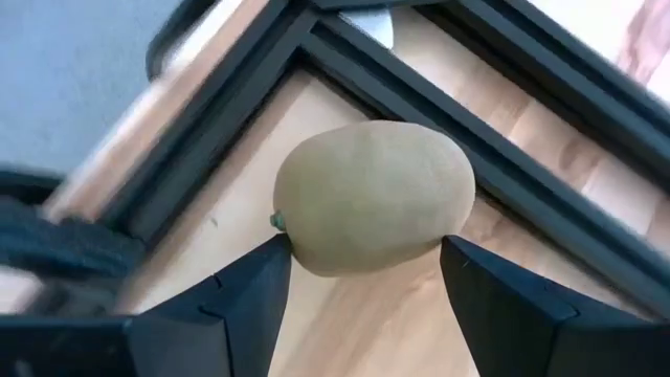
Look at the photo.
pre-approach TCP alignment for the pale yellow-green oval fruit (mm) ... 0 to the right, 24 up
